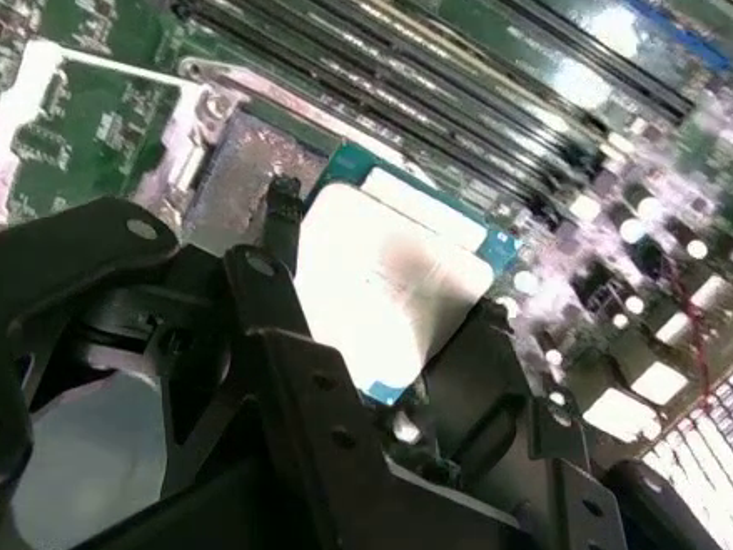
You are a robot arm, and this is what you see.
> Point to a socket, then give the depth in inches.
232,174, 9.2 in
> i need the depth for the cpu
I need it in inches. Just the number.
5.7
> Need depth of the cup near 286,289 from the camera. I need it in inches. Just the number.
not in this picture
